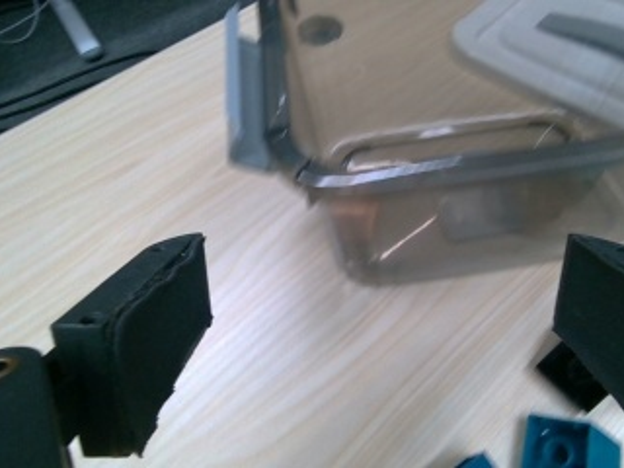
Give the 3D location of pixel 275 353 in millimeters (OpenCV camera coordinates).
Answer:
(-21, 70, 250)

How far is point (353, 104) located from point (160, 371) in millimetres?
306

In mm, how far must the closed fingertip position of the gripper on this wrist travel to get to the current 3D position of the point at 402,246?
116

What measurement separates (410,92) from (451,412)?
24.8cm

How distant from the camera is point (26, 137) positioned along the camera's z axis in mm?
375

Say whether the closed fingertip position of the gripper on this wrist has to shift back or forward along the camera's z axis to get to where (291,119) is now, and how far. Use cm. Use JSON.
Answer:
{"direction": "forward", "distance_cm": 5.8}

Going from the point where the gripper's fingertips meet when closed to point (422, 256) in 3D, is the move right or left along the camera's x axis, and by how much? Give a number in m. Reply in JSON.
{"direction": "right", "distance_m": 0.045}

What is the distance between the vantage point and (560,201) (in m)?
0.19

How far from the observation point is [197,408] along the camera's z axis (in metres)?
0.24

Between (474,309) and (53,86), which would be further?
(53,86)

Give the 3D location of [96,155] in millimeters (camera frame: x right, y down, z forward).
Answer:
(-172, -63, 353)

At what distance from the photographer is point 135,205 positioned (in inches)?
12.63

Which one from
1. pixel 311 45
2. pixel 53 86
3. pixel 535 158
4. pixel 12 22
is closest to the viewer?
pixel 535 158

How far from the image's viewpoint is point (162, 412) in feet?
0.79

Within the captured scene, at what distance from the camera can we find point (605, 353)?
7.6 centimetres

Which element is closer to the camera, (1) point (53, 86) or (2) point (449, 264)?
(2) point (449, 264)

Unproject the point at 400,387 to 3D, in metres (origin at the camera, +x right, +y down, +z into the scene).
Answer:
(0.049, 0.085, 0.230)

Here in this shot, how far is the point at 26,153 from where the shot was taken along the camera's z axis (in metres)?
0.36

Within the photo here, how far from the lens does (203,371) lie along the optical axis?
25.0 centimetres

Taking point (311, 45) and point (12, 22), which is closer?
point (311, 45)

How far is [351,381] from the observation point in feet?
0.77

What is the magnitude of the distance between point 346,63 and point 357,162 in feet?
0.39

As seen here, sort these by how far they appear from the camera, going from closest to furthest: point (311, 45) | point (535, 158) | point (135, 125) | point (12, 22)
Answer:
point (535, 158) → point (135, 125) → point (311, 45) → point (12, 22)

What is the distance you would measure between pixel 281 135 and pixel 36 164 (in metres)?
0.29

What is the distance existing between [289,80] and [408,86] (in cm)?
19.2

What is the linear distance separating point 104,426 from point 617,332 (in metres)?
0.09

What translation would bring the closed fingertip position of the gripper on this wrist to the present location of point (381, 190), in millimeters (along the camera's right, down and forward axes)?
(5, -22, 30)
